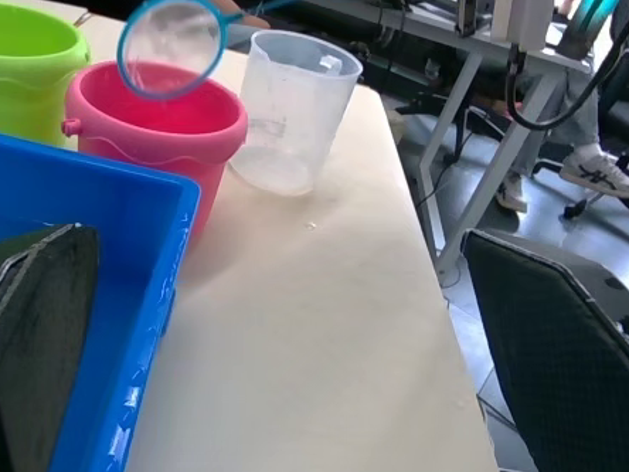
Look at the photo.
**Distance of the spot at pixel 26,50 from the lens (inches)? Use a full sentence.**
The spot at pixel 26,50 sits 14.9 in from the camera.

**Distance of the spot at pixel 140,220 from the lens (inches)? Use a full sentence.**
The spot at pixel 140,220 sits 11.2 in from the camera.

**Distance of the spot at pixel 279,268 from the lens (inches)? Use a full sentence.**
The spot at pixel 279,268 sits 14.2 in from the camera.

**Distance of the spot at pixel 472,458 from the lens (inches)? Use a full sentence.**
The spot at pixel 472,458 sits 11.0 in from the camera.

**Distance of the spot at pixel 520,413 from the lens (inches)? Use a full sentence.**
The spot at pixel 520,413 sits 3.4 in from the camera.

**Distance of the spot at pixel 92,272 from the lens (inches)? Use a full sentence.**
The spot at pixel 92,272 sits 4.0 in from the camera.

